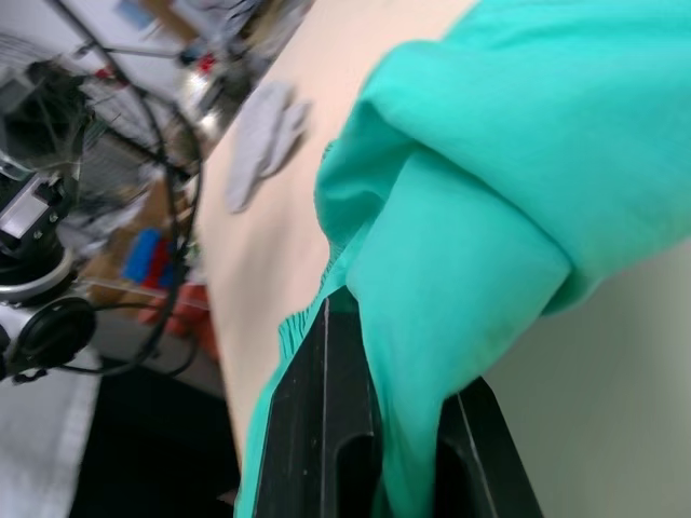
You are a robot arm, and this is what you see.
(1) camera to the grey sock at (x=259, y=139) distance pls
Report lengths in cm. Don't use digits.
Solution: Forty-nine centimetres
(2) Estimate, in the real 3D scene, the distance from the grey sock at (x=259, y=139) to the spot at pixel (x=443, y=151). Report lengths in cm. Don't use digits.
Solution: Forty-six centimetres
(3) Camera-wise, the spot at pixel (x=295, y=212) or the spot at pixel (x=443, y=151), which is closer?
Solution: The spot at pixel (x=443, y=151)
(4) How far away from the viewer does the spot at pixel (x=418, y=326) sit, in cm? Don't use digits.
Solution: Six centimetres
(5) The spot at pixel (x=266, y=182): less than 20 centimetres from camera? Answer yes or no.
Solution: No
(6) Find the depth of the spot at pixel (x=609, y=259). Report lengths in cm. Don't use digits.
Solution: Six centimetres
(7) What depth would a depth sensor at the camera report for the spot at pixel (x=501, y=173), in cm? Don't use digits.
Solution: Six centimetres
